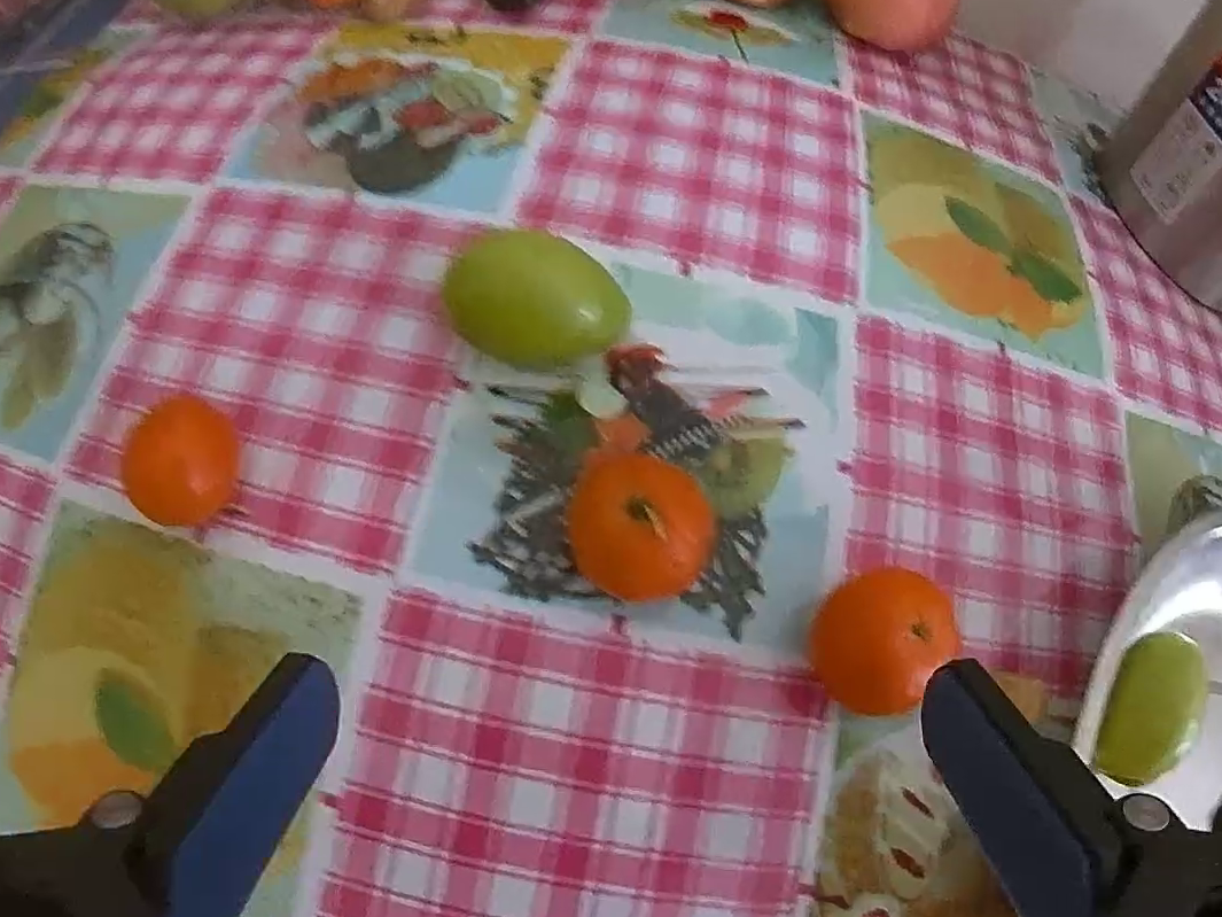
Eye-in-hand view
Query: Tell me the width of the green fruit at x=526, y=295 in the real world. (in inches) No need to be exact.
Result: 2in
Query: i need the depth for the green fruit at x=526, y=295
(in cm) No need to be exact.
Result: 18cm
